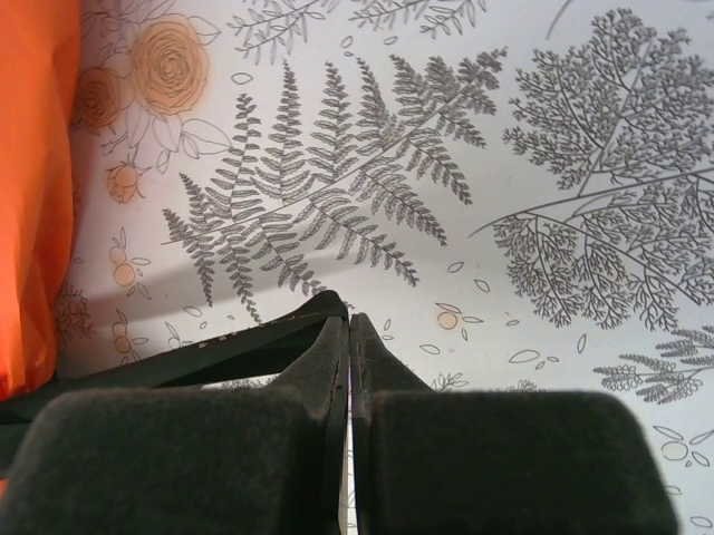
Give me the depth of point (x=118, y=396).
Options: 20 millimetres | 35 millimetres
35 millimetres
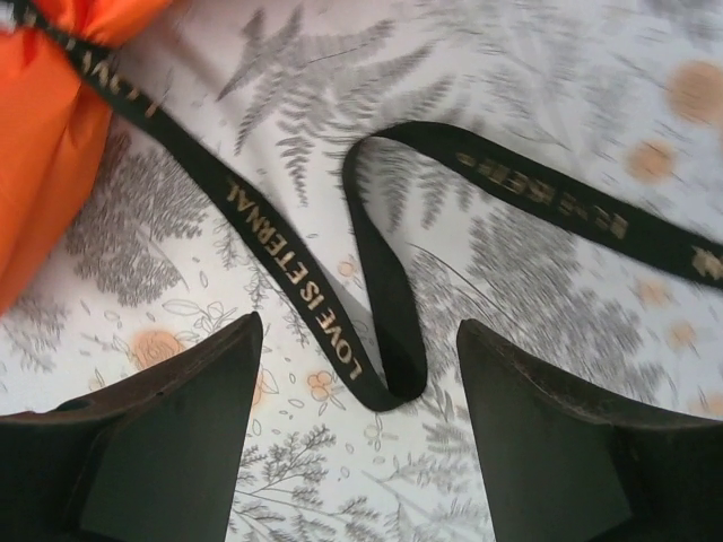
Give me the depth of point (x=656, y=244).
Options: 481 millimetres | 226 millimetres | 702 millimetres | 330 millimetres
226 millimetres
